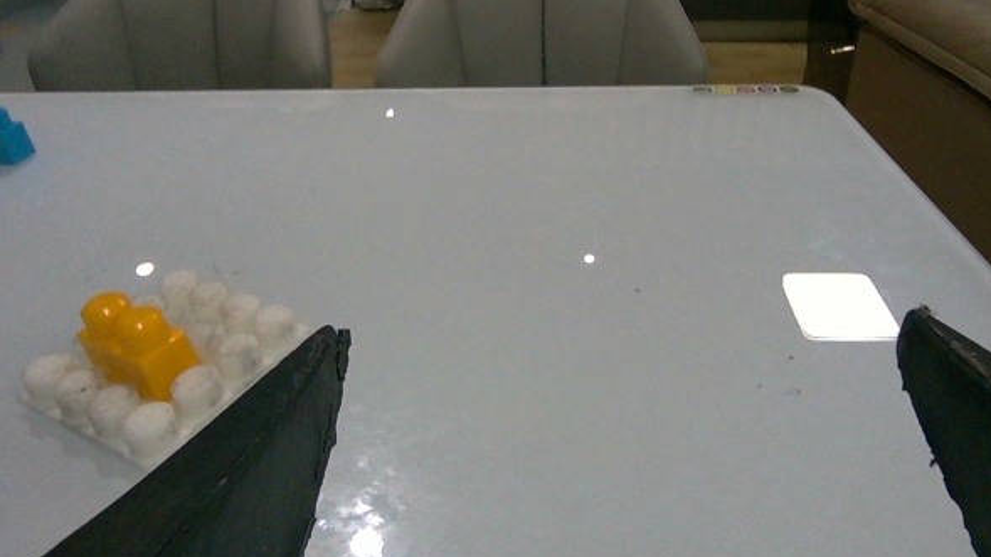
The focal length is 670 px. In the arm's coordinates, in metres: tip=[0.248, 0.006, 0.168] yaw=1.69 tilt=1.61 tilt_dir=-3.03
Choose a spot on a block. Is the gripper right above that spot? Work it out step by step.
Block: pixel (135, 344)
Where the gripper would land: below the picture
Offset right in the picture: about -0.250 m
Offset up in the picture: about 0.220 m
Picture right, in the arm's axes = (cos(yaw), sin(yaw)) = (cos(1.69), sin(1.69)) = (-0.119, 0.993)
Picture up, in the arm's axes = (-sin(yaw), cos(yaw)) = (-0.993, -0.119)
Move = offset right * picture right + offset up * picture up = -0.250 * (-0.119, 0.993) + 0.220 * (-0.993, -0.119) = (-0.189, -0.274) m
New position = tip + move = (0.248, 0.006) + (-0.189, -0.274) = (0.059, -0.268) m
Distance to move = sqrt((-0.189)^2 + (-0.274)^2) = 0.333 m
Lined up (within 0.02 m)? 0.333 >= 0.02, so no
